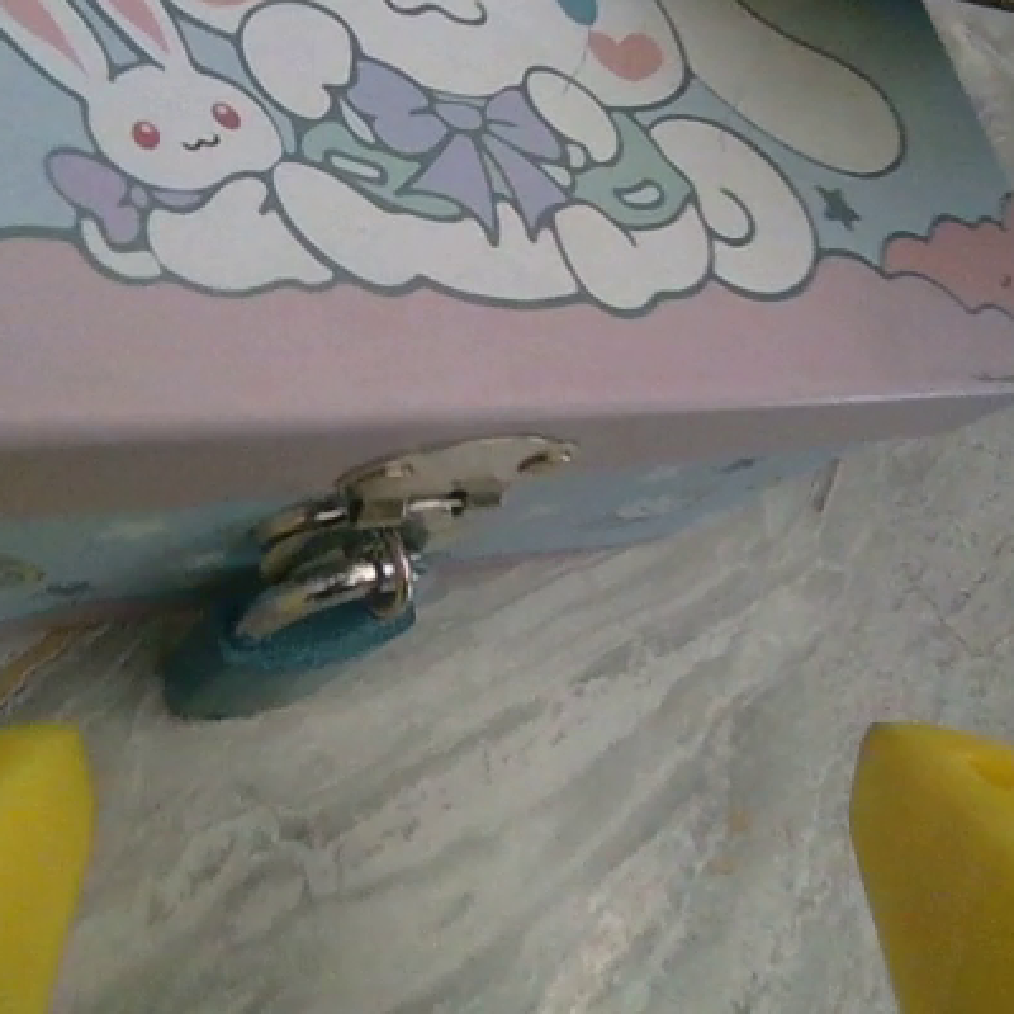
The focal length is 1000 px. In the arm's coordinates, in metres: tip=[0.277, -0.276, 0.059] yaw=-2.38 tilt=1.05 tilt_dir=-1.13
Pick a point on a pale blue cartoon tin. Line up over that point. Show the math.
Pale blue cartoon tin: pixel (394, 102)
Spot straight below the gripper: (289, 822)
Gap right in the picture ~ -0.022 m, ignoring height (the point only appears right of the landing spot because of the viewpoint)
Gap up in the picture ~ 0.048 m
Picture right, in the arm's axes = (cos(yaw), sin(yaw)) = (cos(-2.38), sin(-2.38)) = (-0.724, -0.690)
Picture up, in the arm's axes = (-sin(yaw), cos(yaw)) = (0.690, -0.724)
Move = gap right * picture right + gap up * picture up = -0.022 * (-0.724, -0.690) + 0.048 * (0.690, -0.724) = (0.049, -0.020) m
Goal = tip + move = (0.277, -0.276) + (0.049, -0.020) = (0.326, -0.296) m
Length of the move = sqrt(0.049**2 + (-0.020)**2) = 0.053 m
Lined up to begin with (within 0.02 m)? 0.053 >= 0.02, so no
